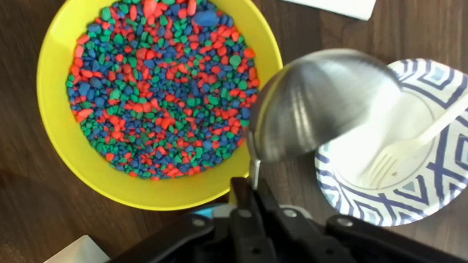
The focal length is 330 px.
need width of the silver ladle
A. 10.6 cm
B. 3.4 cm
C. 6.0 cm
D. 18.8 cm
B
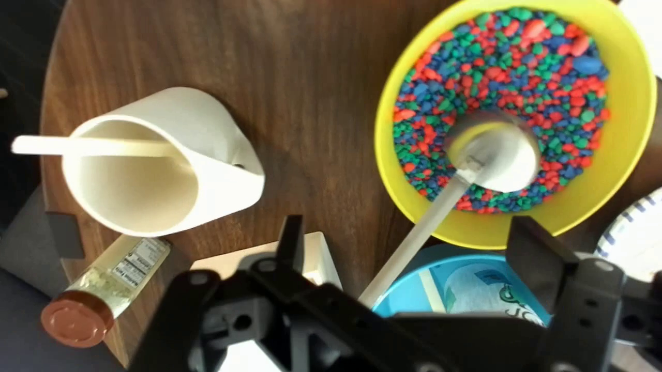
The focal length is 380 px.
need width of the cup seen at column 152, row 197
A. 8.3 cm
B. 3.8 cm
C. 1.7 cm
A
